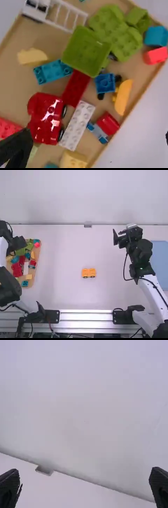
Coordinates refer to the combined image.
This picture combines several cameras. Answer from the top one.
Question: to point at the pale yellow brick at 73,161 how must the gripper move in left right and up down
I need it in mm. No need to be exact. Positive means right and up.
Answer: (-49, -172)

Question: Is the white brick at 77,125 positioned to the left or right of the gripper in this frame?
Answer: left

Question: The white brick at 77,125 — how far ahead of the fingertips along the approach axis (mm)? No need to be exact.
Answer: 130

